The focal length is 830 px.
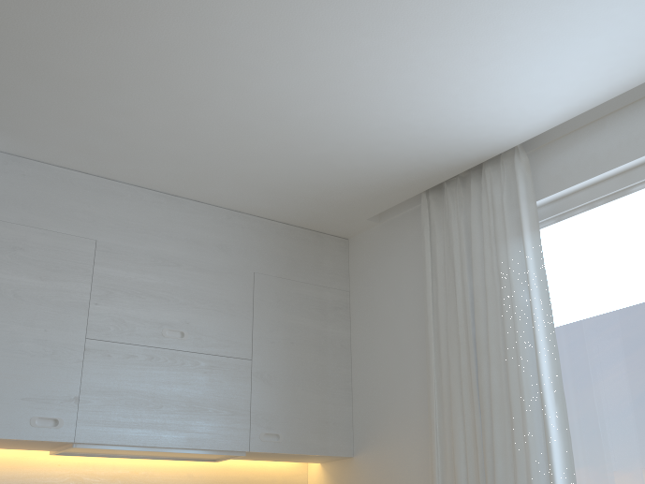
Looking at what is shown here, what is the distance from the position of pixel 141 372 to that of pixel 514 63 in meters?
2.03

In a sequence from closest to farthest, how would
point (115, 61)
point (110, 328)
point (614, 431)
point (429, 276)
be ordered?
1. point (115, 61)
2. point (614, 431)
3. point (110, 328)
4. point (429, 276)

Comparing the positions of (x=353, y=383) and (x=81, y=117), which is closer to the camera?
(x=81, y=117)

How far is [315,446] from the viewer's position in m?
4.07

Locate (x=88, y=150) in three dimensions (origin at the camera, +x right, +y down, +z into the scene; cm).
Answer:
(-98, -39, 356)

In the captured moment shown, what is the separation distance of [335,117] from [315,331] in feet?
4.46

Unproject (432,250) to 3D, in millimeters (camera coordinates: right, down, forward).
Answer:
(526, 40, 3928)

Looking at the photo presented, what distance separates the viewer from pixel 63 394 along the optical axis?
3.43 metres

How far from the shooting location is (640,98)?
3.17 metres

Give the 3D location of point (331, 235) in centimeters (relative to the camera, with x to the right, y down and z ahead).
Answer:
(5, -4, 453)

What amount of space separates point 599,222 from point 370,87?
1.11 metres

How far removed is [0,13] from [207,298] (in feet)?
5.55

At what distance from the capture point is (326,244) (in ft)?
14.7

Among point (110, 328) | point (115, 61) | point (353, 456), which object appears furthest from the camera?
point (353, 456)

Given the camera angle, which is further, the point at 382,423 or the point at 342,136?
the point at 382,423

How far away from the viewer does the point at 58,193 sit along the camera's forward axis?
12.0ft

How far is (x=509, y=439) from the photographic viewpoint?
329 cm

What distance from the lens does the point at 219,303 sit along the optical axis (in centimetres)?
398

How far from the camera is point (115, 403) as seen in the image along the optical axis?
11.6 feet

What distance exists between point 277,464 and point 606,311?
196 cm

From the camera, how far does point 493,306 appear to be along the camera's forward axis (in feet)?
11.5

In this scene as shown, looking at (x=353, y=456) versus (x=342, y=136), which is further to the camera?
(x=353, y=456)

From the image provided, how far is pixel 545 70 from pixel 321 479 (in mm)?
2450
